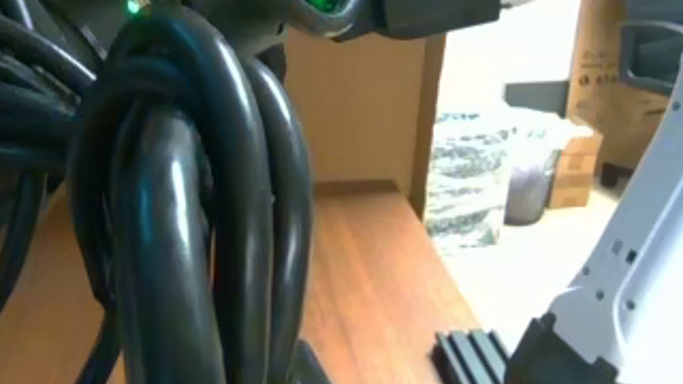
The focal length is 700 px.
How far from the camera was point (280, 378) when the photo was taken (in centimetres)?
7.9

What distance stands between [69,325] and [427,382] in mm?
357

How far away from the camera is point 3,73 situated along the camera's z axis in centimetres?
14.1

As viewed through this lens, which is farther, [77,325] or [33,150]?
[77,325]

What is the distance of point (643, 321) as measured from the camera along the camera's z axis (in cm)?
41.5

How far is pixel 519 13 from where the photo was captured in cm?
251.5

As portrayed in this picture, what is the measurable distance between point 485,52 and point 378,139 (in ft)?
5.558

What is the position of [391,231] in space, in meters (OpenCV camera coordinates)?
(0.059, 0.047, 0.886)

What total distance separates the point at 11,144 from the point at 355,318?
614mm

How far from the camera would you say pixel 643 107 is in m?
2.690

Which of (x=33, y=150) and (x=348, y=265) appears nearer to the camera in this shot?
(x=33, y=150)

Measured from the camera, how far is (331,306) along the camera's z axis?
74.8 cm

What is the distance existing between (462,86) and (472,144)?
0.404 meters

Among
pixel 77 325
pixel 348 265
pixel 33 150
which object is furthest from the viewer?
pixel 348 265

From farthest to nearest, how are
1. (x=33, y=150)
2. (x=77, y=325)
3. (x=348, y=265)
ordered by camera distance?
(x=348, y=265)
(x=77, y=325)
(x=33, y=150)

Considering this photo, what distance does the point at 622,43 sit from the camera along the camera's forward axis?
240.4 centimetres

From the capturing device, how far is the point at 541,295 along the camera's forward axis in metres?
2.197

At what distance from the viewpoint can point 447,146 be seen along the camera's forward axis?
2219 mm

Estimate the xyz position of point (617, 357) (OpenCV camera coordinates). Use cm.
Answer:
(15.3, 9.2, 42.1)

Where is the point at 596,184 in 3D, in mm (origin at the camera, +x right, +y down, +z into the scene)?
(972, -37, 2826)

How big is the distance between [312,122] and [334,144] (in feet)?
0.144

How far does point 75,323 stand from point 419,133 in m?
0.519
